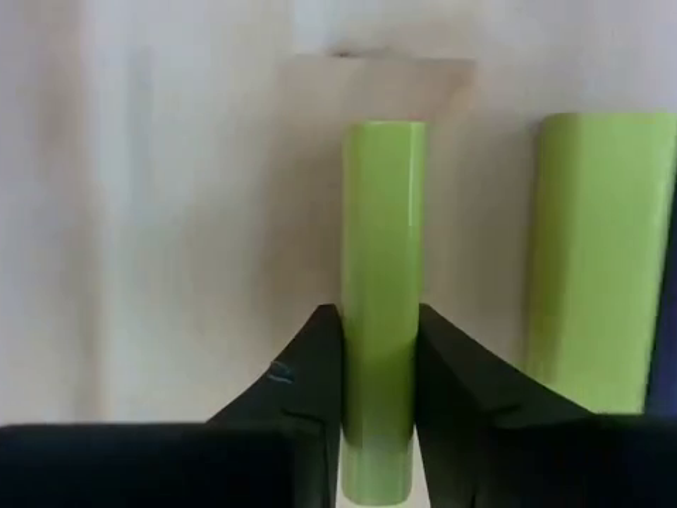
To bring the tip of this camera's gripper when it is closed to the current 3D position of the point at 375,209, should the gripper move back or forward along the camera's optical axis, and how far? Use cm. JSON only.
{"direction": "back", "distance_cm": 2.6}

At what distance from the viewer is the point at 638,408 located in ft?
0.357

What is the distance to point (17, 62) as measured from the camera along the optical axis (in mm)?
113

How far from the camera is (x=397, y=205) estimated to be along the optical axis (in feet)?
0.274

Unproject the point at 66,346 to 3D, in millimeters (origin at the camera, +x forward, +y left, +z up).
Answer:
(126, 75, -26)

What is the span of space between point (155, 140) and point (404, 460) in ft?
0.308

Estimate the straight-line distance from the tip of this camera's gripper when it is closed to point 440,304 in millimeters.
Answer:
20

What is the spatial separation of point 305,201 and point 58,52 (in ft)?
0.233

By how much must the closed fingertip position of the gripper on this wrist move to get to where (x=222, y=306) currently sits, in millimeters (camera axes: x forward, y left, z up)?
(13, 41, 4)

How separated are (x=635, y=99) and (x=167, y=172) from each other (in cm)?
11.6

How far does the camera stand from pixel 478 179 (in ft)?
0.373

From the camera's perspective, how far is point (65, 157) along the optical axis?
0.116 meters

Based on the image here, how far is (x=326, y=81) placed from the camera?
11.1cm

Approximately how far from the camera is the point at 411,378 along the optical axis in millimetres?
90

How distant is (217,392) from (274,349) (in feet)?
0.068

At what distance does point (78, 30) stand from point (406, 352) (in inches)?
4.27

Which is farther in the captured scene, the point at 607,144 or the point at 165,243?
the point at 165,243

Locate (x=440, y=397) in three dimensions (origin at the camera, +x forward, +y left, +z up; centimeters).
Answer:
(7.8, -1.7, -2.4)

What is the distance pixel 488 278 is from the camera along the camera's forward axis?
118mm

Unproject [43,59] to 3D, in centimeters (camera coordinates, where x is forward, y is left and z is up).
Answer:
(11.2, 7.3, 4.8)

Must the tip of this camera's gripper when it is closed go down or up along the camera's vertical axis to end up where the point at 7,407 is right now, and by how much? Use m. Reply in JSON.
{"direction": "down", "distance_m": 0.026}

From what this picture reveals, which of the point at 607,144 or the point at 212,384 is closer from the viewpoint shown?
the point at 607,144

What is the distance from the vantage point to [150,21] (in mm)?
110
